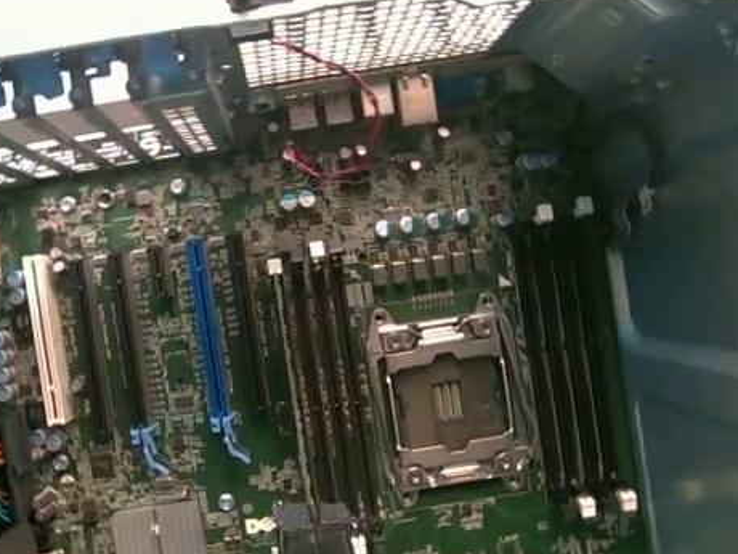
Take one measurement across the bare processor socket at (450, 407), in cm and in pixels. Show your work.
Physical span ≈ 8.3 cm
Endpoints: (440, 321), (460, 481)
Span in pixels = sqrt((460 - 440)^2 + (481 - 321)^2) = 161 px
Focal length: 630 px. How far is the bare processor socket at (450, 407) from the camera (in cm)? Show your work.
Depth = focal length * physical span / span in pixels = 630 * 8.3 / 161 = 32.5 cm
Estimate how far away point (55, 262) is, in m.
0.323
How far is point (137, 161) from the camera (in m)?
0.320
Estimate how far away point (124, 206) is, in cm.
33.2
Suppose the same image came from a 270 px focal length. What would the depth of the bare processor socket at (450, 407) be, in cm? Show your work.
Depth = focal length * physical span / span in pixels = 270 * 8.3 / 161 = 13.9 cm
